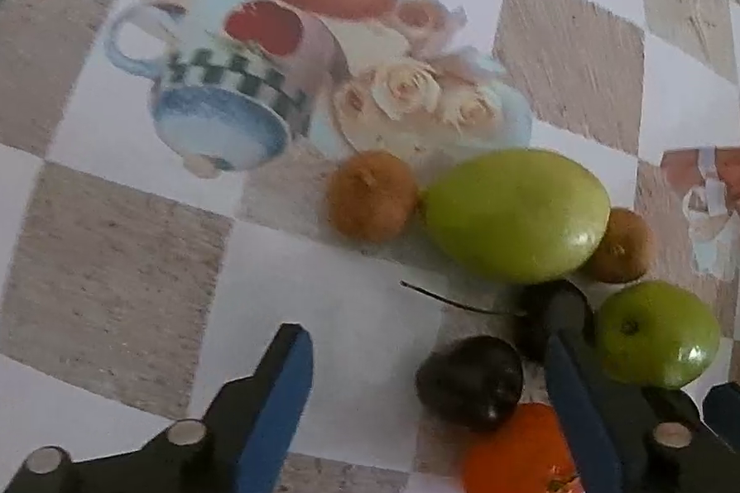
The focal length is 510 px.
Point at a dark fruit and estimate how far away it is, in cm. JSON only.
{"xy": [468, 385], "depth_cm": 12.3}
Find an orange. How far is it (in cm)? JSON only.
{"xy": [519, 474], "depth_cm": 11.7}
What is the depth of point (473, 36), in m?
0.175
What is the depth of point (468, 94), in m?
0.169
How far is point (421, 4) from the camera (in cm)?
17.2
